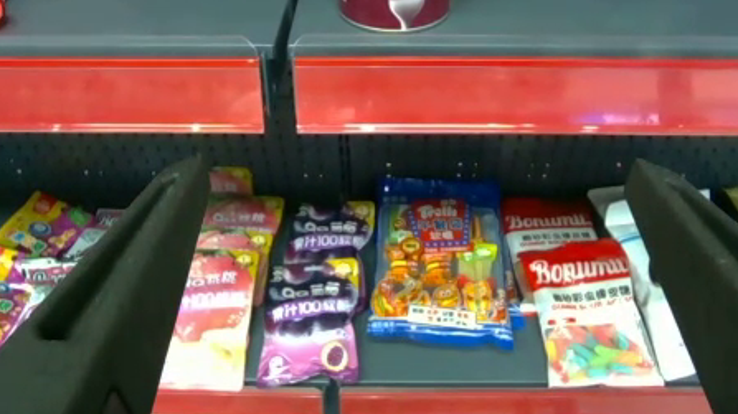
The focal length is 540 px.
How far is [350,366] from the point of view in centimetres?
56.2

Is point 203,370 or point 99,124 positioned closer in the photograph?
point 99,124

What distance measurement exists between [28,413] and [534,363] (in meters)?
0.567

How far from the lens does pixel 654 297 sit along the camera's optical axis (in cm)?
60.0

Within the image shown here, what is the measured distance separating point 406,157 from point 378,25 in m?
0.447

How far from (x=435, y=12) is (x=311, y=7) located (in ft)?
0.235

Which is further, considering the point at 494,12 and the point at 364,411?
the point at 364,411

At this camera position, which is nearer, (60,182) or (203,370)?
(203,370)

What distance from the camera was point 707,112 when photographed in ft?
0.893

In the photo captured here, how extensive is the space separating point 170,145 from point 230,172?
93mm

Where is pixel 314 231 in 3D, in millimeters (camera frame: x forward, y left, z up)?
(683, 68, -31)

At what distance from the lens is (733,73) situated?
0.265 m

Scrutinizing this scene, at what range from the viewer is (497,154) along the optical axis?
71.7 cm

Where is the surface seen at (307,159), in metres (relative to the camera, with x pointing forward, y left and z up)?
(0.733, 0.082, 0.065)

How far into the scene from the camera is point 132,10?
0.313 metres

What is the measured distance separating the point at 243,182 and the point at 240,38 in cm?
47.0

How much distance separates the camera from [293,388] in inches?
21.77

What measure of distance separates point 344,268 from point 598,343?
0.966 feet

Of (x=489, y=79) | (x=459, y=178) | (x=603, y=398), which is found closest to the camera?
(x=489, y=79)

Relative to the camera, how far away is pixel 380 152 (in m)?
0.726

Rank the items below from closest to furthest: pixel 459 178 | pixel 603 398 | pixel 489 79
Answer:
1. pixel 489 79
2. pixel 603 398
3. pixel 459 178

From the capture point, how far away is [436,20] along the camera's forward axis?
289 millimetres

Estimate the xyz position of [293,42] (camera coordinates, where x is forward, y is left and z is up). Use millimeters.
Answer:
(278, 39, 86)
